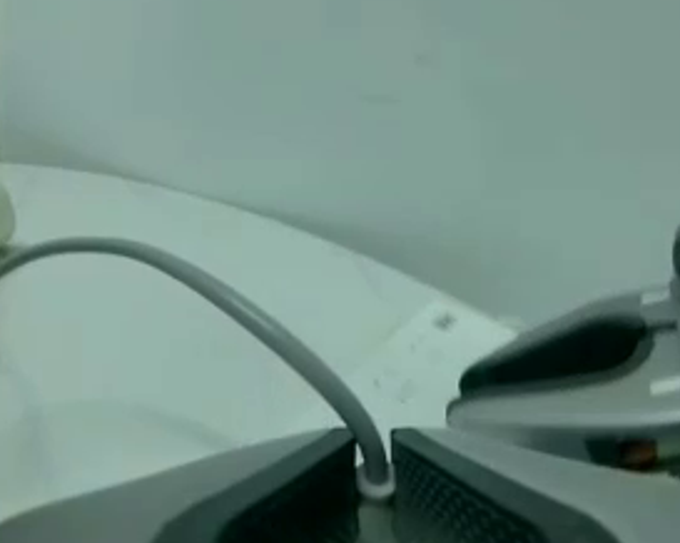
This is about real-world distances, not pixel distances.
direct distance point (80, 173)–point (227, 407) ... 524 millimeters
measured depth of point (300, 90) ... 399 millimeters
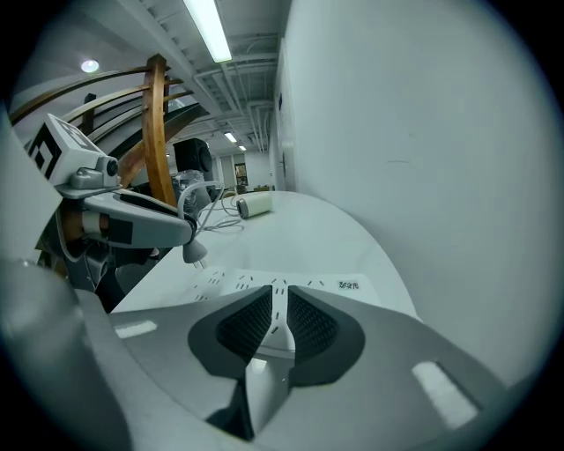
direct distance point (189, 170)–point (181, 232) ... 1812 millimeters
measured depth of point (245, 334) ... 74 millimeters
